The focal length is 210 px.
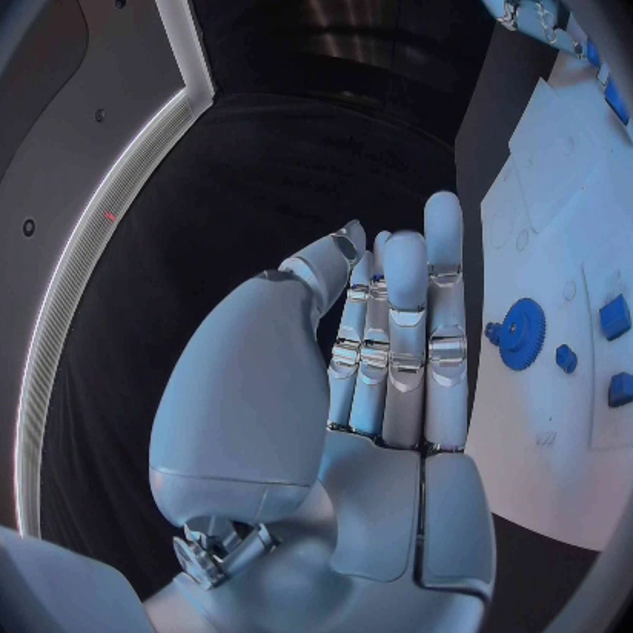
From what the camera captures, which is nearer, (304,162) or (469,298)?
(469,298)

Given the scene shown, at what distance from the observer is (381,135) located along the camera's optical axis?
72.9 centimetres

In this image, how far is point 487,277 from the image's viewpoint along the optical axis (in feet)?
0.899

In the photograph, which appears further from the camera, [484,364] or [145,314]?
[145,314]

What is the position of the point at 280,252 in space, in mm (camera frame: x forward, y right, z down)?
(662, -117, -166)

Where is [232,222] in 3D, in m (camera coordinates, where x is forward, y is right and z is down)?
(0.730, -0.319, -0.289)

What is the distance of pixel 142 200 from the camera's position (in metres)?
0.924

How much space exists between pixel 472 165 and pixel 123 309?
1380 millimetres

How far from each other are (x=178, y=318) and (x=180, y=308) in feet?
0.110

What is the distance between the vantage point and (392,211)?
63.7 centimetres

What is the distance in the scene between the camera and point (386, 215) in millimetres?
636

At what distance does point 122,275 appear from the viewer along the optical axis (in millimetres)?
795

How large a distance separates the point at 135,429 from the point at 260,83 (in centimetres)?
154.8

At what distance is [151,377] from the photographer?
63.3cm

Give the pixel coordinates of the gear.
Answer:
(521, 331)

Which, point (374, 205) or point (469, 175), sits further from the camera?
point (374, 205)

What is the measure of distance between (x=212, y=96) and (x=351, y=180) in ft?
4.156

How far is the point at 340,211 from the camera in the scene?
26.15 inches
